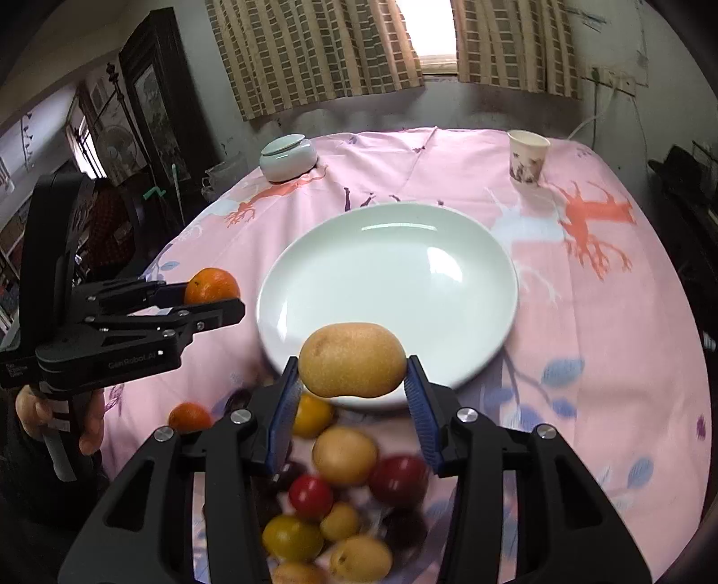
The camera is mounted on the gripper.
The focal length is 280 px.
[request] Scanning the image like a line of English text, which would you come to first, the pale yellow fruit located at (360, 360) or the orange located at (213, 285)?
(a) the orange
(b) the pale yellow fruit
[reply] (a) the orange
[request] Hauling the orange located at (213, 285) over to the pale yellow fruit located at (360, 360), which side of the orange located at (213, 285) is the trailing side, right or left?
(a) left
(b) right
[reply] (a) left
